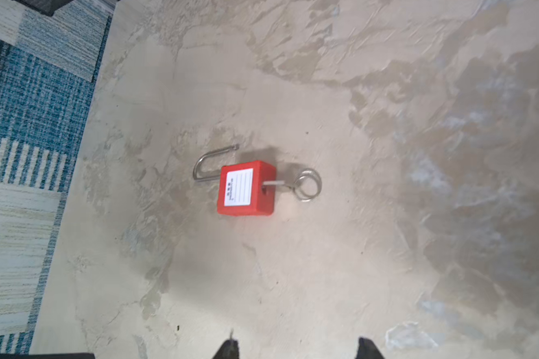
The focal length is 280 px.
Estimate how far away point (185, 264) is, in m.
0.274
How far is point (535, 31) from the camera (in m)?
0.145
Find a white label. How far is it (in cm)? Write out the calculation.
Pixel: (238, 178)
Endpoints: (237, 205), (240, 170)
Apparent span = √((240 − 237)² + (205 − 170)²) = 35 px
Physical span ≈ 2.7 cm
Depth = focal length × physical span / apparent span = 280 × 2.7 / 35 = 21.6 cm
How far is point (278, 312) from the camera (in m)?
0.206
